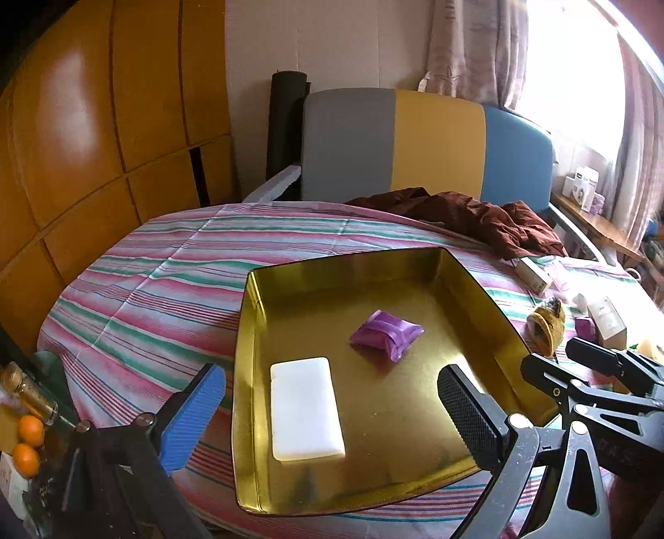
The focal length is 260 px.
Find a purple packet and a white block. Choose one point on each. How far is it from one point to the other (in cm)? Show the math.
Purple packet: pixel (390, 333), depth ≈ 25.3 cm
White block: pixel (305, 416), depth ≈ 19.7 cm
Gap across the image ≈ 10.3 cm
Depth gap = 25.3 - 19.7 = 5.6 cm
Straight-line distance = sqrt(gap across the image^2 + depth gap^2) = sqrt(10.3^2 + 5.6^2) = 11.7 cm
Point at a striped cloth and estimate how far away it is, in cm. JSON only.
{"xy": [155, 309], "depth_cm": 33.2}
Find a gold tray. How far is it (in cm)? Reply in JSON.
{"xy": [406, 450], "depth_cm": 18.8}
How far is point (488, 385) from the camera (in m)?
0.227
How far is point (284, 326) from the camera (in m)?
0.305
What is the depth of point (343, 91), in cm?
81.3
